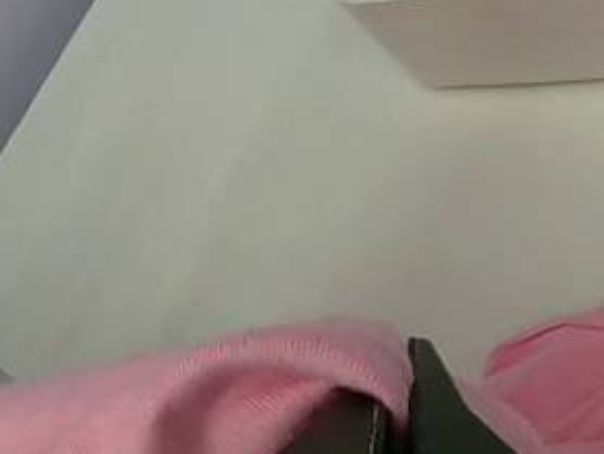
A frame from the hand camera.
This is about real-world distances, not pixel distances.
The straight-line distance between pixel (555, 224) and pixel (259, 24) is 305 millimetres.
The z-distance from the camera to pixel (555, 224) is 478 millimetres.
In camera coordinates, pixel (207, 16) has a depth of 708 millimetres.
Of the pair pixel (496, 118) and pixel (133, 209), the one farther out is pixel (133, 209).
